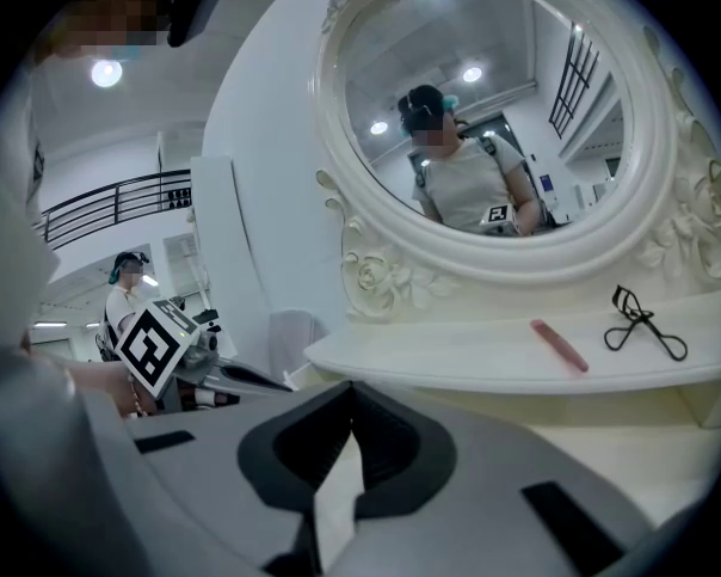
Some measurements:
[request] How far away from the viewer does the surface at (269,295) sit (metres)? Roughly is fine.
[reply] 0.84 m
[request] How much further from the camera does the surface at (291,250) appear to be than the surface at (349,350) (metres)? Roughly is fine.
[reply] 0.31 m
[request] I'd like the distance from the camera to the surface at (353,323). (in metres) Roughly is fine.
[reply] 0.39 m
